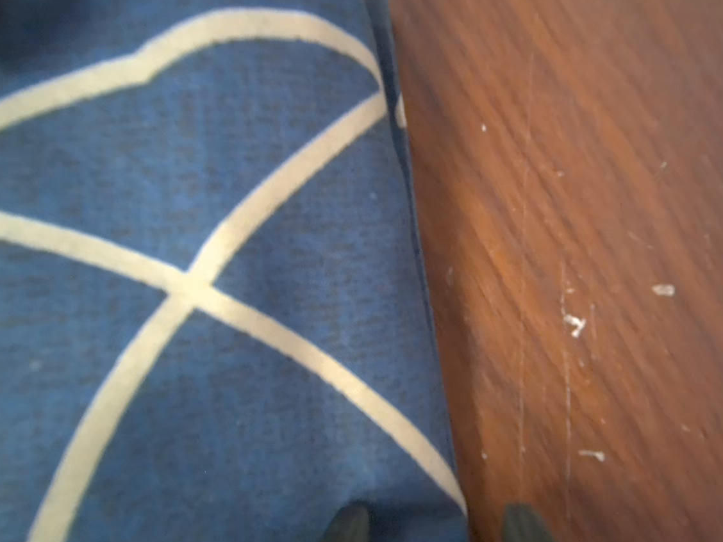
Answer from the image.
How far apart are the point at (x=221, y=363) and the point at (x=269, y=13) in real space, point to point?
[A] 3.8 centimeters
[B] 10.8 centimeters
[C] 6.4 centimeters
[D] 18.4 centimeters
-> C
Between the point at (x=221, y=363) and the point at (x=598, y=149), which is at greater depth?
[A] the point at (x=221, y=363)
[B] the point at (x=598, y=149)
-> B
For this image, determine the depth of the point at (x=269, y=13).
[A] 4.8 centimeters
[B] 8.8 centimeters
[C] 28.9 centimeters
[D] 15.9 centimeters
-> B
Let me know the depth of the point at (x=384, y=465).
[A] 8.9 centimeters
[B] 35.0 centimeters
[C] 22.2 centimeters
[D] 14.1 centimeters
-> A
